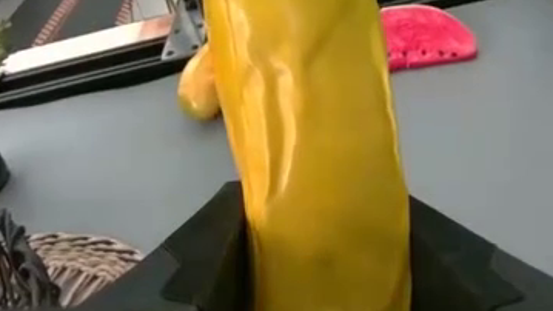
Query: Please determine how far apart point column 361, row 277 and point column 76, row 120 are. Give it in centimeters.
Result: About 52.5 centimeters
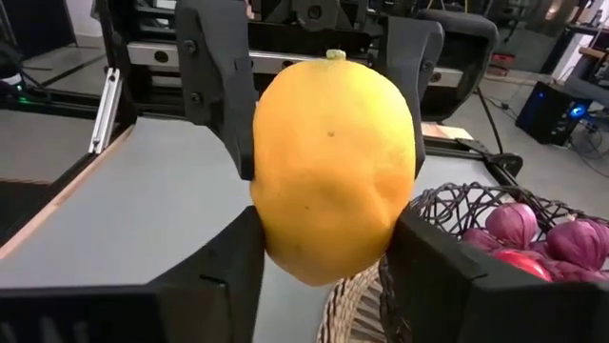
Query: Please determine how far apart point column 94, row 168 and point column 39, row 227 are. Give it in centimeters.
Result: About 12.4 centimeters
